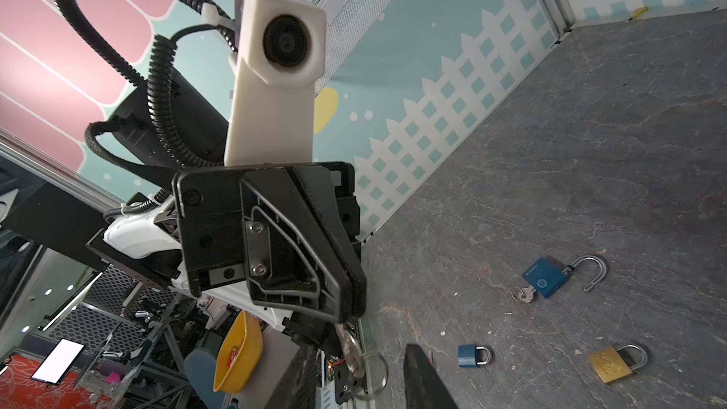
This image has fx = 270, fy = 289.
From the camera's view, if the gripper moved a little leftward, would the space between it and the brass padlock at x=611, y=367 get smaller or larger? Format: JSON
Answer: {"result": "larger"}
Could a small leftward step, from the camera's view, help line the gripper up with the brass padlock at x=611, y=367? Format: JSON
Answer: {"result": "no"}
